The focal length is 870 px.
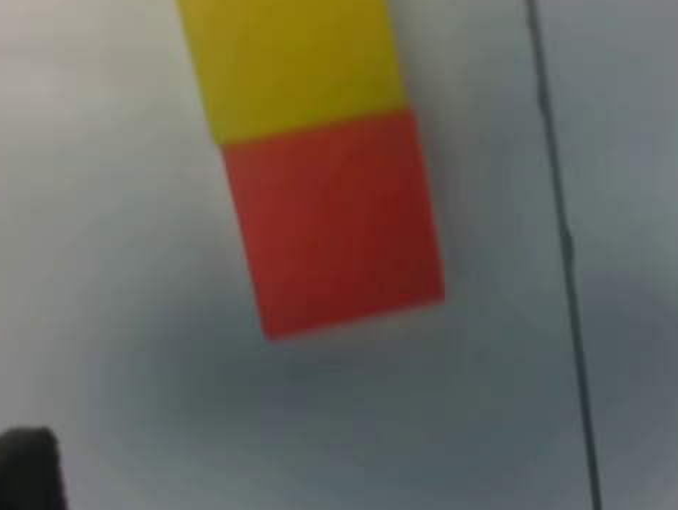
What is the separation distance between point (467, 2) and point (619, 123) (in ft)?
0.172

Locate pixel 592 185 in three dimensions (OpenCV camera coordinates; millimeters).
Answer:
(68, -19, 235)

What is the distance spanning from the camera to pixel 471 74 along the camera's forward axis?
0.741 feet

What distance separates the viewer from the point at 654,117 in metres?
0.234

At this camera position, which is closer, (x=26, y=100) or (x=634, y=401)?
(x=26, y=100)

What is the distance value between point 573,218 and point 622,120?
2.9 centimetres

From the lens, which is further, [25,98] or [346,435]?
[346,435]

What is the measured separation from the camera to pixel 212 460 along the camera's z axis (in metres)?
0.233

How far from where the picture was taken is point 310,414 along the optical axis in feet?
0.768

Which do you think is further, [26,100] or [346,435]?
[346,435]

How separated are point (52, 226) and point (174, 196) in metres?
0.030

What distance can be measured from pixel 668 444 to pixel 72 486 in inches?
6.50

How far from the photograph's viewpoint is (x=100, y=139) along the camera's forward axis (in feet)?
0.700

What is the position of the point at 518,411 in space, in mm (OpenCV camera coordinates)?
(50, 43, 243)

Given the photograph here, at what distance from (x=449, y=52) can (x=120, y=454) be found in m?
0.133

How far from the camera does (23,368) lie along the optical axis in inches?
8.64

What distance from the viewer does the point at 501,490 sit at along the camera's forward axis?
0.247m

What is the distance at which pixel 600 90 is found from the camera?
0.230 meters

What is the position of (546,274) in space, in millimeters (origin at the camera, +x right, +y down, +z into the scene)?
(56, 5, 238)

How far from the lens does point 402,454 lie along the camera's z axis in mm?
239

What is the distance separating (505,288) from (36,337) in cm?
12.1
